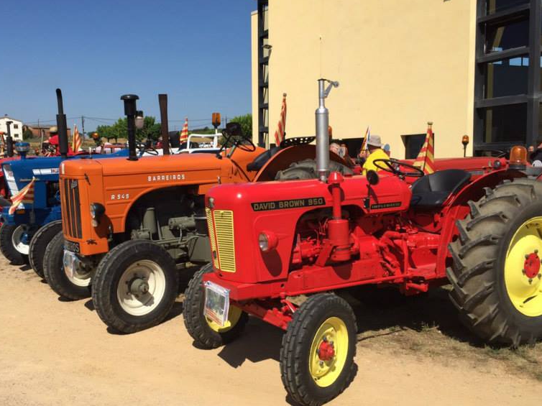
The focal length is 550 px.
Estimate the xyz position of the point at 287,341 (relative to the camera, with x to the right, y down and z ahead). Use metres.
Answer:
(0.09, 0.78, 3.10)

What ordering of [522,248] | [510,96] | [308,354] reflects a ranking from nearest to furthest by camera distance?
[308,354], [522,248], [510,96]

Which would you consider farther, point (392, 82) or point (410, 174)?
point (392, 82)

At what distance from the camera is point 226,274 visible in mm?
3548

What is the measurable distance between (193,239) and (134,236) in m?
0.57

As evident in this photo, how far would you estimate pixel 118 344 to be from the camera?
14.4 ft

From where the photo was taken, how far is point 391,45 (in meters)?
15.3

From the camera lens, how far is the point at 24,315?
524 cm

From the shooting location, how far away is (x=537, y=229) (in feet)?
13.7

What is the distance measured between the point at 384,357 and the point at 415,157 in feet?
39.3

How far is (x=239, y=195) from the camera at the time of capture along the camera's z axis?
3356mm

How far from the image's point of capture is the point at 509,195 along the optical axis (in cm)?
394

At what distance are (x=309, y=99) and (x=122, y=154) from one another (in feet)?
38.8

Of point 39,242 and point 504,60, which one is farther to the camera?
point 504,60

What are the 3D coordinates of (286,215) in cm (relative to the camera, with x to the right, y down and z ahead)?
(10, 8, 349)

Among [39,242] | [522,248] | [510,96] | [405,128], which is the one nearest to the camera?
[522,248]

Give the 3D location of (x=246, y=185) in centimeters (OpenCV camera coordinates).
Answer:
(-16, -11, 349)

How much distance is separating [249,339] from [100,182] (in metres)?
2.00

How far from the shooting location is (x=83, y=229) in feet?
16.3

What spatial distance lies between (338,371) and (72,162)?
319cm

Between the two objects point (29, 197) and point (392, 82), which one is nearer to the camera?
point (29, 197)

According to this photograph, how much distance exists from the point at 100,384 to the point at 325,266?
5.61ft

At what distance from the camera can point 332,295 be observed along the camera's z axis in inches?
130
